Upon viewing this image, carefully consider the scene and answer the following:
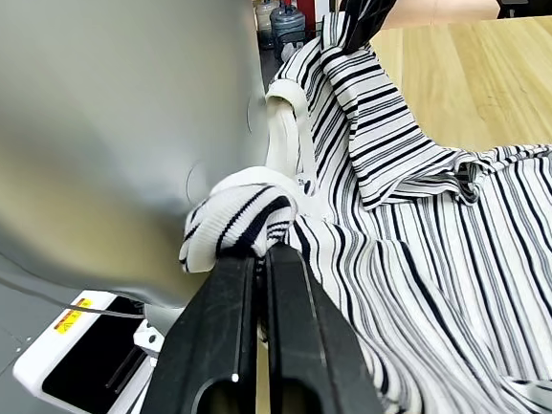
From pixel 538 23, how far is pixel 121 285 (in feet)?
2.49

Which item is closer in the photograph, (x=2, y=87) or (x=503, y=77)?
(x=2, y=87)

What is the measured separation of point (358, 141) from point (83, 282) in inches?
8.40

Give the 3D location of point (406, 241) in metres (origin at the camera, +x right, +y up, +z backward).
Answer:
(0.095, -0.025, -0.214)

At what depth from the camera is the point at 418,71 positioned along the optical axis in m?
0.48

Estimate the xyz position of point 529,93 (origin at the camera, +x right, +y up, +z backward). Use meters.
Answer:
(0.316, 0.141, -0.381)

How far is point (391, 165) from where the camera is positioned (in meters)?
0.25

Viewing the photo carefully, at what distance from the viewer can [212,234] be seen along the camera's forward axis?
0.285ft

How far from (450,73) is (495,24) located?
223 millimetres

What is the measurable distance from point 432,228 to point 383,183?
53 mm

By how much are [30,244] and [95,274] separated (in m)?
0.02

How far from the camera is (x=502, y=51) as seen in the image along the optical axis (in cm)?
47.9

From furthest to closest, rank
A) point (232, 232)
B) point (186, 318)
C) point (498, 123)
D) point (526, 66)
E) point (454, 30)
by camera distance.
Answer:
point (454, 30) → point (526, 66) → point (498, 123) → point (232, 232) → point (186, 318)

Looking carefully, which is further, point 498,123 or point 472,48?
point 472,48

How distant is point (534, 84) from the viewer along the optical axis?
1.294 feet

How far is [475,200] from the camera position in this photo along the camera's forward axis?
0.769 feet

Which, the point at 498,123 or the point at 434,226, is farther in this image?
the point at 498,123

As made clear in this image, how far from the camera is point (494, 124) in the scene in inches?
13.54

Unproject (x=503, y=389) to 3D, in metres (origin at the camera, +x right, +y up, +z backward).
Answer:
(0.116, -0.093, -0.144)

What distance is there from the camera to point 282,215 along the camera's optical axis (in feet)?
0.31

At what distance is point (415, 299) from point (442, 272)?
3.2cm

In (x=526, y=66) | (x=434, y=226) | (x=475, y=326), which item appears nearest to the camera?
(x=475, y=326)

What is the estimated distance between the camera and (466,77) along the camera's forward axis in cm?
43.7
